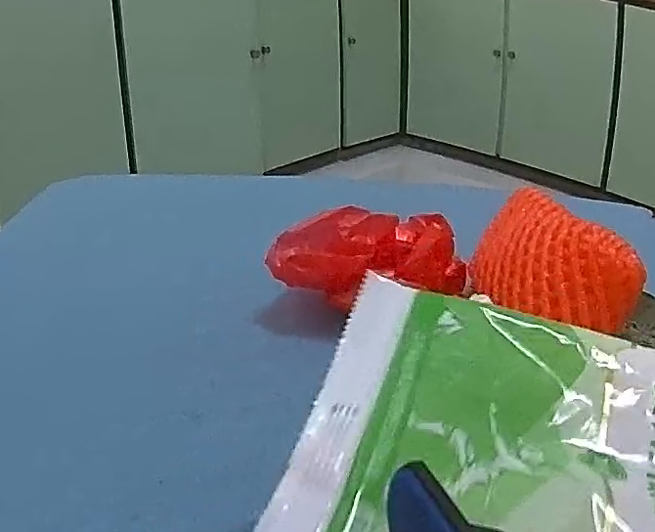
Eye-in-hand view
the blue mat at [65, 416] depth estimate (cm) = 24.0
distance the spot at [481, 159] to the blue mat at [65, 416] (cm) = 239.4
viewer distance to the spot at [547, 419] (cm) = 15.9
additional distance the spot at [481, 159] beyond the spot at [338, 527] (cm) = 231.2
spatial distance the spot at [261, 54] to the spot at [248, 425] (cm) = 182.2
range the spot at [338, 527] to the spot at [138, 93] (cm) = 164.0
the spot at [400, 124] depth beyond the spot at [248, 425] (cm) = 238.4
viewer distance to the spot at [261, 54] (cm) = 189.2
